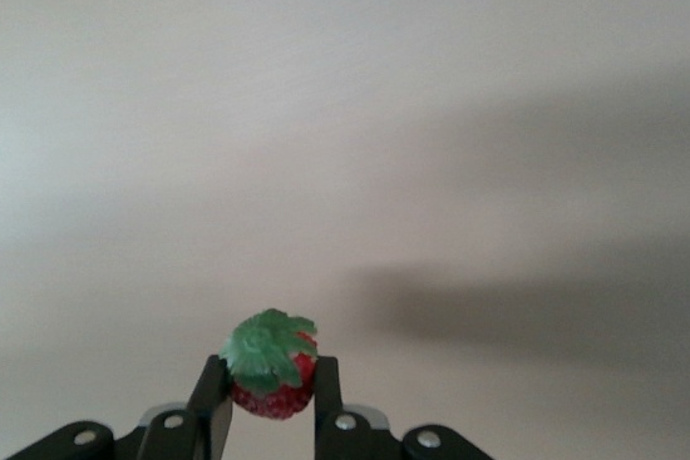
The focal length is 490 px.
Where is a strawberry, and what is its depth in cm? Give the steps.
Pixel: (269, 354)
Endpoints: (261, 415), (273, 310)
Size in the image = √((273 − 261)² + (415 − 310)²) = 106 px
True size ≈ 3.1 cm
Depth = focal length × true size ÷ size in the image = 490 × 3.1 ÷ 106 = 14.3 cm
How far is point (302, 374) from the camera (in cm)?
14.3
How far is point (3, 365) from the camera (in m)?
0.324
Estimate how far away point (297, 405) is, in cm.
14.4
